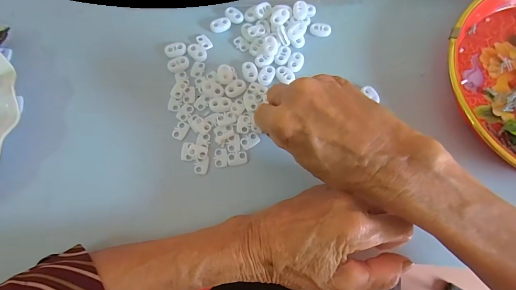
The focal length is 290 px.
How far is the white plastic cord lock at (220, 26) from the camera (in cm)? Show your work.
Opposite edges: (209, 25), (231, 25)
Physical span ≈ 2.2 cm
Apparent span = 231 − 209 = 22 px
Distance from the camera = focal length × physical span / apparent span = 290 × 2.2 / 22 = 29.0 cm
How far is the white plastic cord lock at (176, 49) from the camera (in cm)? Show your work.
Opposite edges: (164, 52), (186, 47)
Physical span ≈ 2.3 cm
Apparent span = √((186 − 164)² + (52 − 47)²) = 23 px
Distance from the camera = focal length × physical span / apparent span = 290 × 2.3 / 23 = 29.0 cm
